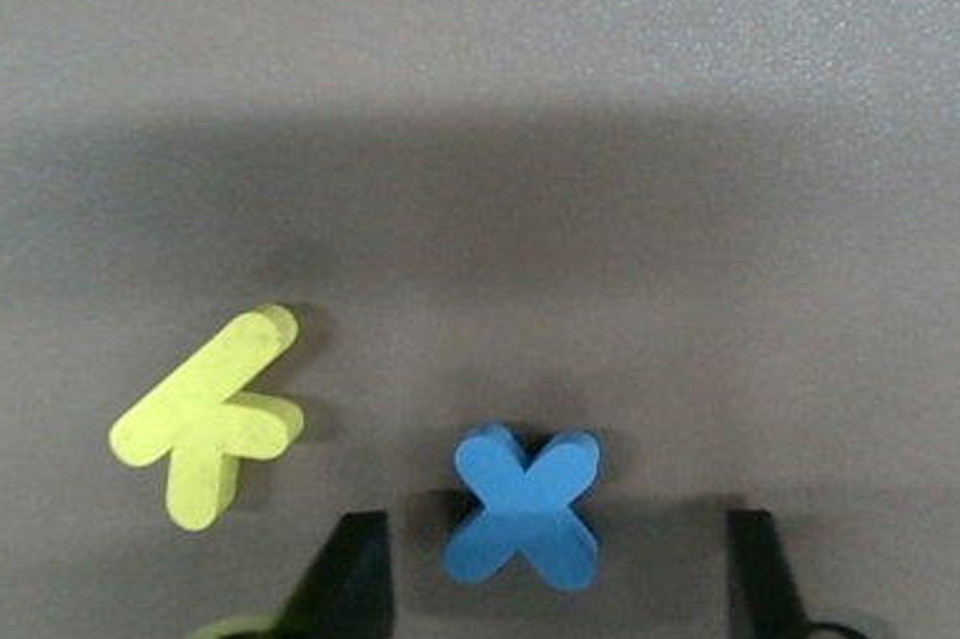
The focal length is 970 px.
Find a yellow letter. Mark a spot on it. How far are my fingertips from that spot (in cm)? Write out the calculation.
Where the fingertips would meet: pixel (555, 560), depth ≈ 16.4 cm
Yellow letter: pixel (209, 417), depth ≈ 15.1 cm
Forward = object depth − fingertip depth = 15.1 − 16.4 = -1.3 cm
Right of the fingertips ≈ -5.3 cm
Down from the fingertips ≈ -2.7 cm
Straight-line distance = √(forward² + right² + down²) = √((-1.3)² + (-5.3)² + (-2.7)²) = 6.1 cm
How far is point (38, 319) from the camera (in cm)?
15.7
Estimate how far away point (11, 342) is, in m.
0.157
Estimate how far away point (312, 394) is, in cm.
15.8
